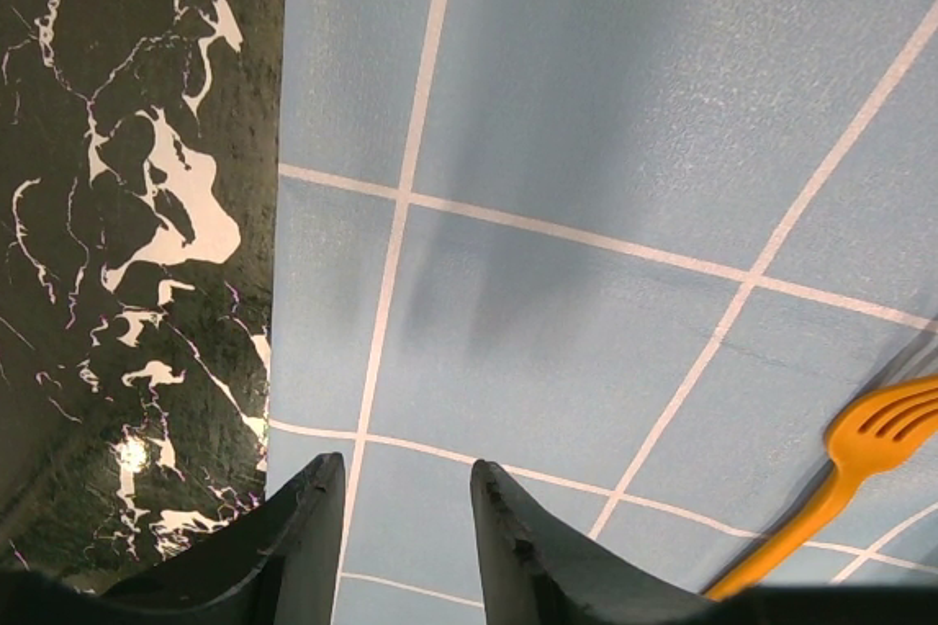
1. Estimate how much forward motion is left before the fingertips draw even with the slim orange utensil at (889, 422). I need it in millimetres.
18 millimetres
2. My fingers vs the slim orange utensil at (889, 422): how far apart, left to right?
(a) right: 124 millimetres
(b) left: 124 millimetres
(a) right: 124 millimetres
